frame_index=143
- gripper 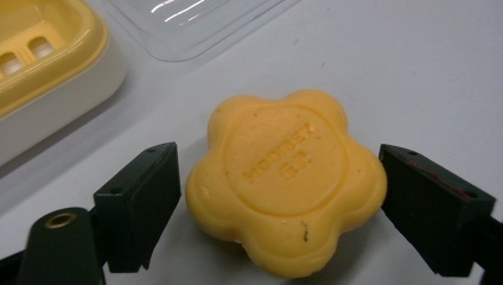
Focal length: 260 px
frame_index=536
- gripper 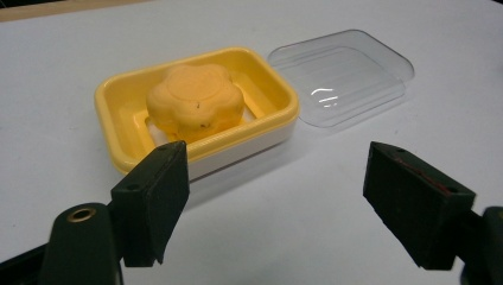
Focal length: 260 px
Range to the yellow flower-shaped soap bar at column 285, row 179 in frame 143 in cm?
7.7 centimetres, roughly.
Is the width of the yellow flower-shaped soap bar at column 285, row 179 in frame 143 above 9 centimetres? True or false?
False.
